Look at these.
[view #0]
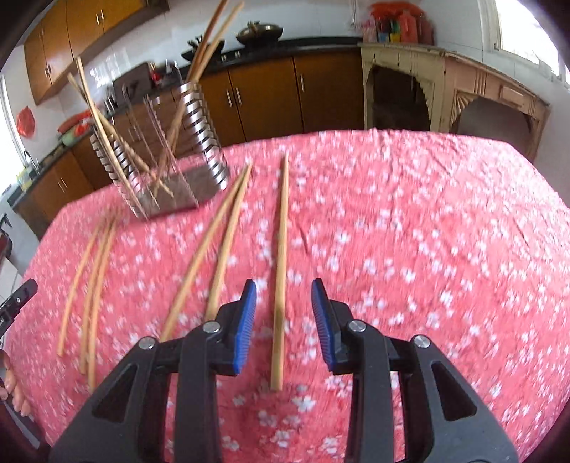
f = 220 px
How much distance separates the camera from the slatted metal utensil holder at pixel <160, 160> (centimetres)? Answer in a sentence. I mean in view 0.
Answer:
That's 19.0 cm.
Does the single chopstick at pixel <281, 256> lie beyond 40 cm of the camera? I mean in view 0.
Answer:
No.
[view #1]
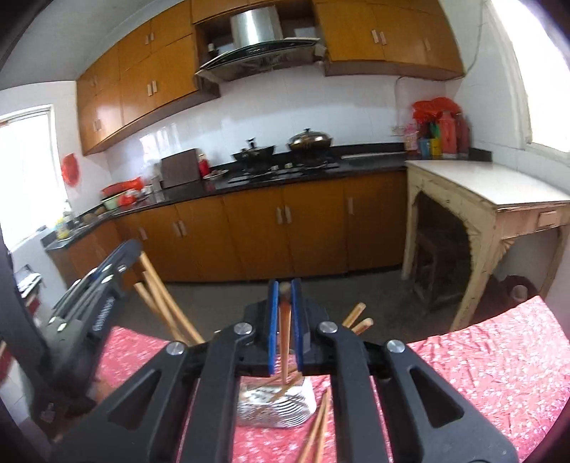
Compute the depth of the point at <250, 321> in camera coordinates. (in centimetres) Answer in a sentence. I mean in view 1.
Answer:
The depth is 8.5 cm.
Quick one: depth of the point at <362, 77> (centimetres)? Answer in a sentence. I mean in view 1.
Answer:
It's 131.6 cm away.
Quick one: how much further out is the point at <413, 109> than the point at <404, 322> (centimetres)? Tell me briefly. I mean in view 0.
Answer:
Approximately 70.3 cm.
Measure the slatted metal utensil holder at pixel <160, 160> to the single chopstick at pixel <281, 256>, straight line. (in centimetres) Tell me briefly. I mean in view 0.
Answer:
Close to 15.7 cm.
